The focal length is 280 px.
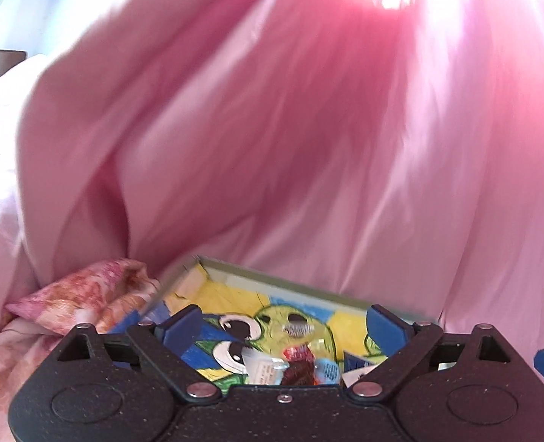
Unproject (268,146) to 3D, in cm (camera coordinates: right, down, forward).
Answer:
(-0.7, -11.3, 41.8)

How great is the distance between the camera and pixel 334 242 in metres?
0.387

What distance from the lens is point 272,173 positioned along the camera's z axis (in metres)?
0.447

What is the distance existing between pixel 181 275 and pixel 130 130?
191 millimetres

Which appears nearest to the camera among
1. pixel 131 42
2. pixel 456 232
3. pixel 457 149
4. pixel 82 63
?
pixel 82 63

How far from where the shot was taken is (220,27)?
0.984 ft

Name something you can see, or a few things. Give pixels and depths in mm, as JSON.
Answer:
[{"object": "dark snack packet", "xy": [299, 371], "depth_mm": 215}, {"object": "painted box", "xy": [244, 301], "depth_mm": 352}]

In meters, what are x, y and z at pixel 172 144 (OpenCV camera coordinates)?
(-0.107, -0.082, 0.282)

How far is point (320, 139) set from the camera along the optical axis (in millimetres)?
431

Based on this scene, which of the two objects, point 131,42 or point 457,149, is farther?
point 457,149

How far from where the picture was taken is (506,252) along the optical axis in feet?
1.056

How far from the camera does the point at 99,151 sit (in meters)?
0.272

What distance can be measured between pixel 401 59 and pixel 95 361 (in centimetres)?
40.4

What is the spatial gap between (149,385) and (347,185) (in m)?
0.383

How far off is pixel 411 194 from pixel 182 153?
26.2 centimetres

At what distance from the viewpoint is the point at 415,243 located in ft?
1.025

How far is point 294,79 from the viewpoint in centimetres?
36.2

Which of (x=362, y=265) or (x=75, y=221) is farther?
(x=362, y=265)
